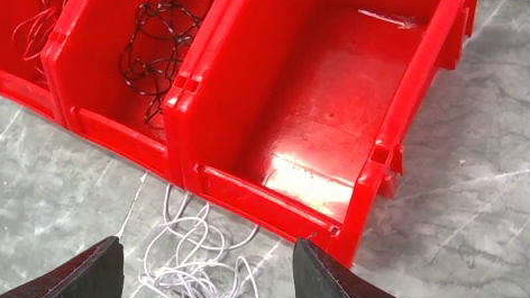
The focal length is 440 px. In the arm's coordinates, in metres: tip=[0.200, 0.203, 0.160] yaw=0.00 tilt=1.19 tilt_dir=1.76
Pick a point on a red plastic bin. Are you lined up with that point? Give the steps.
Red plastic bin: pixel (305, 80)
Going straight down, the gripper lands at: (319, 279)
Offset right in the image ≈ -0.001 m
Offset up in the image ≈ 0.137 m
Image right, in the arm's axes = (cos(yaw), sin(yaw)) = (cos(0.00), sin(0.00)) = (1.000, 0.000)
Image up, in the arm's axes = (-sin(yaw), cos(yaw)) = (0.000, 1.000)
Move = offset right * image right + offset up * image up = -0.001 * (1.000, 0.000) + 0.137 * (0.000, 1.000) = (-0.001, 0.137) m
Target = tip + move = (0.200, 0.203) + (-0.001, 0.137) = (0.199, 0.340) m
Distance to move = sqrt((-0.001)^2 + 0.137^2) = 0.137 m
Lined up (within 0.02 m)? 0.137 >= 0.02, so no
